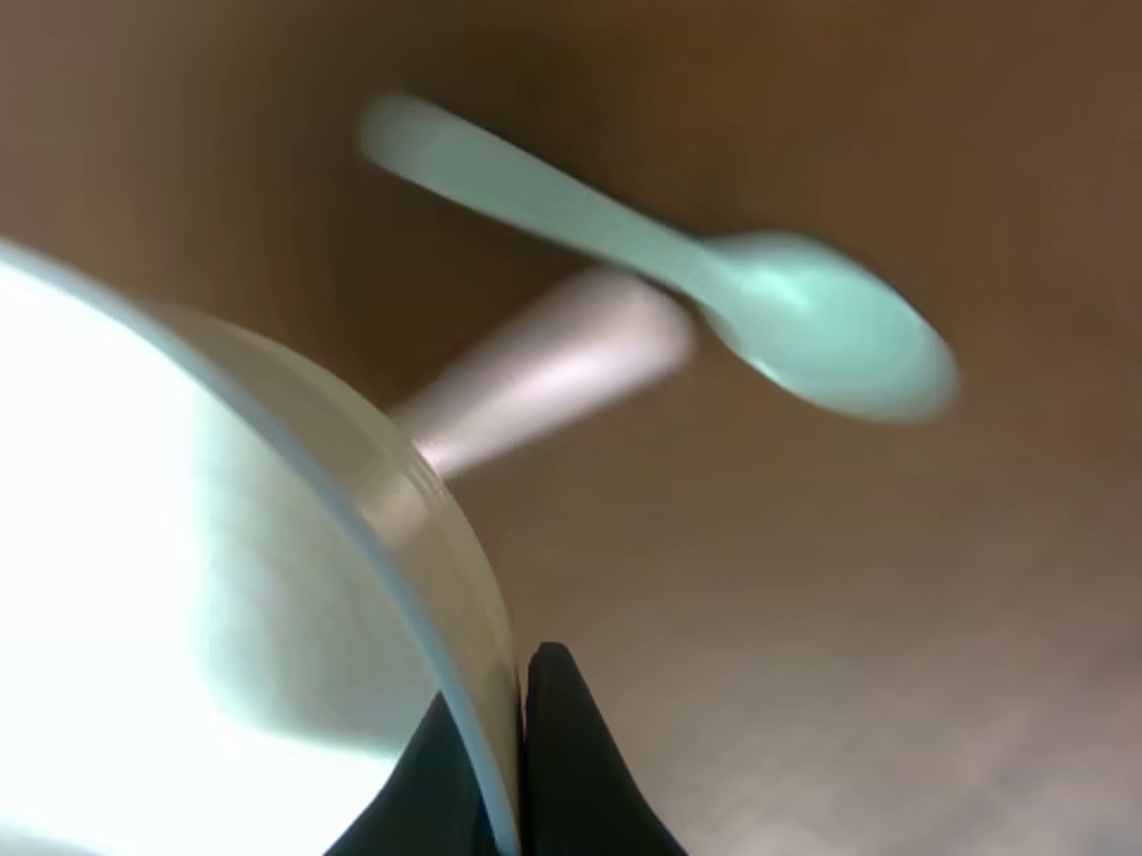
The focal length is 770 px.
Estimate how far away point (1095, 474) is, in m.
0.180
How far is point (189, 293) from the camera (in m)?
0.263
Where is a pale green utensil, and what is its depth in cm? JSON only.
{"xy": [824, 329], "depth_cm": 19.9}
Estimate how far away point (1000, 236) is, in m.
0.186
